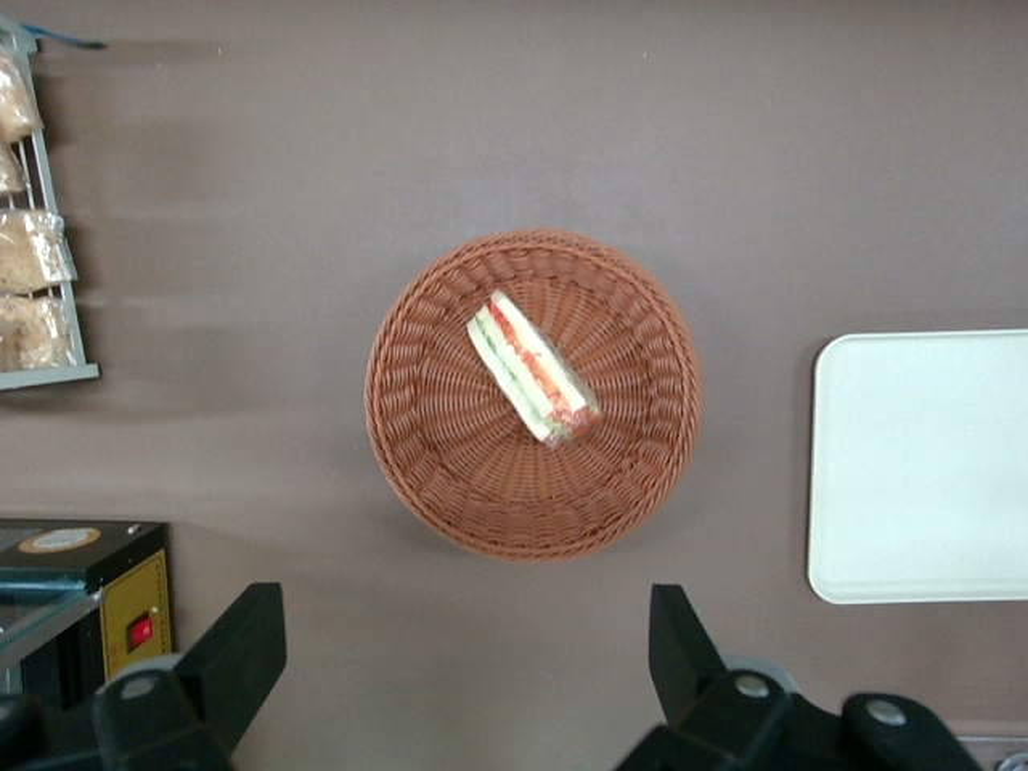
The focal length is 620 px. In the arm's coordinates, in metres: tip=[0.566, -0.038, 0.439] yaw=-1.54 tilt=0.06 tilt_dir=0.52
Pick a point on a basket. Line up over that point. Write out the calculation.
Basket: at (421, 465)
Spot straight below the gripper: (517, 398)
Error right in the image ≈ -0.089 m
Error up in the image ≈ -0.059 m
Image right, in the arm's axes = (cos(yaw), sin(yaw)) = (cos(-1.54), sin(-1.54)) = (0.031, -1.000)
Image up, in the arm's axes = (-sin(yaw), cos(yaw)) = (1.000, 0.031)
Move = error right × image right + error up × image up = -0.089 × (0.031, -1.000) + (-0.059) × (1.000, 0.031) = (-0.062, 0.087) m
Goal = tip + move = (0.566, -0.038) + (-0.062, 0.087) = (0.504, 0.049) m
Length of the move = √((-0.062)² + 0.087²) = 0.107 m
Lined up to begin with (within 0.02 m)? 0.107 ≥ 0.02, so no
